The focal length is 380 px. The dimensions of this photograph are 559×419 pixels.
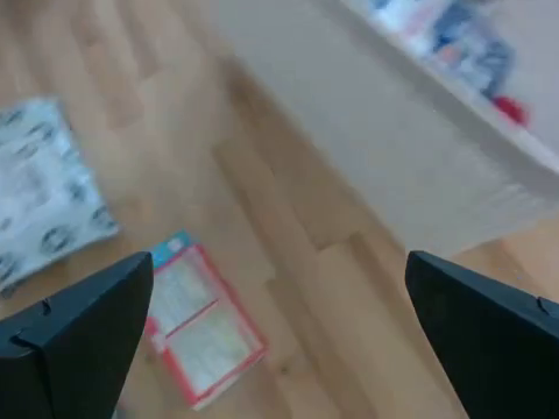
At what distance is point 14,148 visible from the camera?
0.359 metres

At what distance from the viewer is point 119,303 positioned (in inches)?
3.24

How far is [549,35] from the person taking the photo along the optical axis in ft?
1.283

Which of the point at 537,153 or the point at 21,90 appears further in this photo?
the point at 21,90

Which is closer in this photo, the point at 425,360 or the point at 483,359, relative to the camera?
the point at 483,359

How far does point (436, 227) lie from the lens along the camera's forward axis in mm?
256

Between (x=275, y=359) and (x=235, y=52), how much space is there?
12.51 inches

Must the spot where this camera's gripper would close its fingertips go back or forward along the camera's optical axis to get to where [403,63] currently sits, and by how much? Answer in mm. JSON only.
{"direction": "forward", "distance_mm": 60}

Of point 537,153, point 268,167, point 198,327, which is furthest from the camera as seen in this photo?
point 268,167

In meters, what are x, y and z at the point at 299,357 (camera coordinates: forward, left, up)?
(0.318, -0.016, -0.124)

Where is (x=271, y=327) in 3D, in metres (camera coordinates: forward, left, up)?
(0.327, 0.007, -0.102)

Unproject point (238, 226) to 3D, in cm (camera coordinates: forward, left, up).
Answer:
(35.9, 4.0, -1.6)

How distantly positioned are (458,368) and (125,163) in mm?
375

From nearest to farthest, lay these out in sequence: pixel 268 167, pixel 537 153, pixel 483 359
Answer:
pixel 483 359 → pixel 537 153 → pixel 268 167

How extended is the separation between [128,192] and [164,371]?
0.582 ft

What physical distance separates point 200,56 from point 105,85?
11.7 cm

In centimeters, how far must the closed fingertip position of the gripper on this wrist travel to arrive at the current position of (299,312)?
23.2

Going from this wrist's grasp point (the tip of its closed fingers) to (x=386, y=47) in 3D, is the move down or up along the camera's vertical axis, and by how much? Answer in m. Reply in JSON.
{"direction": "up", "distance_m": 0.091}

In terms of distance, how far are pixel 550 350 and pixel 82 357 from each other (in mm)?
82

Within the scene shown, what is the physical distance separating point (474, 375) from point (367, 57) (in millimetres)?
155

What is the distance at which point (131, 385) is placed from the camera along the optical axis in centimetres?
32.1

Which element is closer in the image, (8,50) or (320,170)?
(320,170)

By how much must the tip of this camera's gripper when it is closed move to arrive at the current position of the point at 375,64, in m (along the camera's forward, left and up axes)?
(0.080, -0.044, 0.090)

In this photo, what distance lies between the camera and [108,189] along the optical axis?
0.383 m

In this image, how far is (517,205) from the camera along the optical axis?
169 mm

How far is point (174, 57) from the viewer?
435 mm

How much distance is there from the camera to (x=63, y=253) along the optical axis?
319 mm
